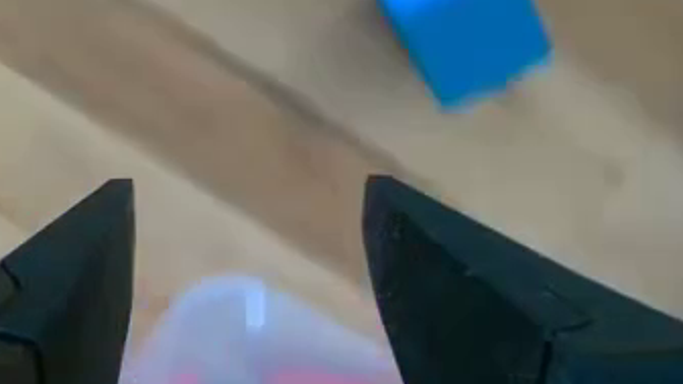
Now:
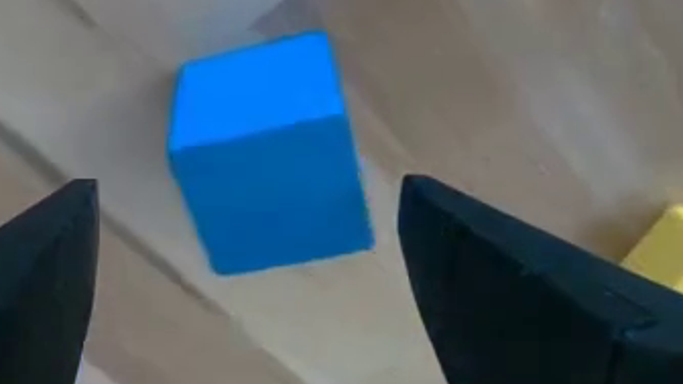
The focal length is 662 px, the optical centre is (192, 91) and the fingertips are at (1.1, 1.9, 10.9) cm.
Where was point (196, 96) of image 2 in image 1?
out of view
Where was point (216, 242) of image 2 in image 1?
[440, 77]
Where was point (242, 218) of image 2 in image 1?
[456, 55]
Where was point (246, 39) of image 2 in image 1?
out of view
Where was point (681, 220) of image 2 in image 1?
out of view
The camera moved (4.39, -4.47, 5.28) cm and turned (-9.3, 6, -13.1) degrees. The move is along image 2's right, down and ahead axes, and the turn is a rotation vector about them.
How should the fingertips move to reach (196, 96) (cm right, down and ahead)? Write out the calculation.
In image 1: out of view, so can't triangulate
Depth ≈ 12.0 cm
Right of the camera = (x - centre x) · depth / focal length = (196 - 192) · 12.0 / 662 = 0.1 cm
Down from the camera = (y - centre y) · depth / focal length = (96 - 91) · 12.0 / 662 = 0.1 cm
From the fingertips = (right, down, depth) - fingertips = (0.1, 0.1, 12.0) - (1.1, 1.9, 10.9) = (-1.0, -1.8, 1.1) cm
Between the fingers? no
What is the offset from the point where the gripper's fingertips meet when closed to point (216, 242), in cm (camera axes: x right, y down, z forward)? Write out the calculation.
In image 1: (440, 77)
Lens distortion: small
Corrected for the turn = (440, 77) rotated by (9.3, -6, 13.1) degrees = (375, 19)
Shift in y = 19 - 242 = -223 px
Pixels from centre = 19 - 91 = -72 px
Depth = (focal length · move down - pixels from centre · move ahead) / shift = (662 · (-4.47) - (-72) · 5.28) / (-223) = (-2959.14 - (-380.16)) / (-223) = -2578.98 / (-223) = 11.6 cm
Right of the camera = (x - centre x) · depth / focal length = (216 - 192) · 11.6 / 662 = 0.4 cm
Down from the camera = (y - centre y) · depth / focal length = (242 - 91) · 11.6 / 662 = 2.6 cm
From the fingertips = (right, down, depth) - fingertips = (0.4, 2.6, 11.6) - (1.1, 1.9, 10.9) = (-0.7, 0.7, 0.7) cm
Between the fingers? yes
